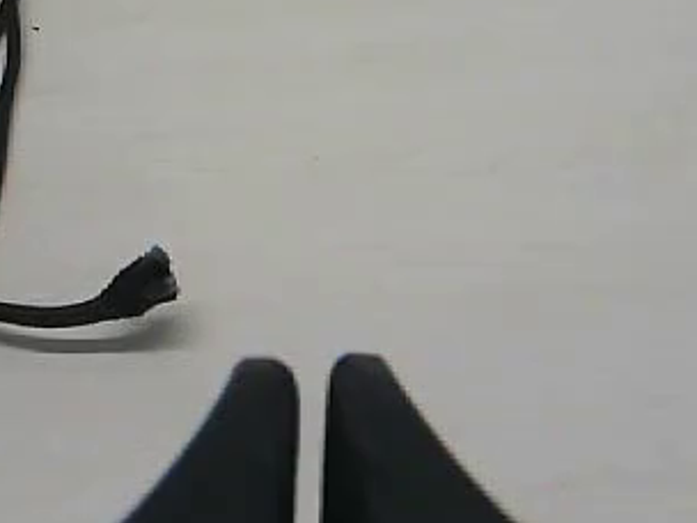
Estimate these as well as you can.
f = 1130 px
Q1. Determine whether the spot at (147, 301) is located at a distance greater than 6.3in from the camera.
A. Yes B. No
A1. A. Yes

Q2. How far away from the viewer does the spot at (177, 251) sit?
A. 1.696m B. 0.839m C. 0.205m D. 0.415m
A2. D. 0.415m

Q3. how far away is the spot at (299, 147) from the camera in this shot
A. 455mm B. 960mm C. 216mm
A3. A. 455mm

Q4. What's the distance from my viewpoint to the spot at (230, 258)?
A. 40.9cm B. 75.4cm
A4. A. 40.9cm

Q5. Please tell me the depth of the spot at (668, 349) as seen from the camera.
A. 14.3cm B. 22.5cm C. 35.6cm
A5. C. 35.6cm

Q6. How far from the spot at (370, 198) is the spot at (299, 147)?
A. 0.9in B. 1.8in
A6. B. 1.8in

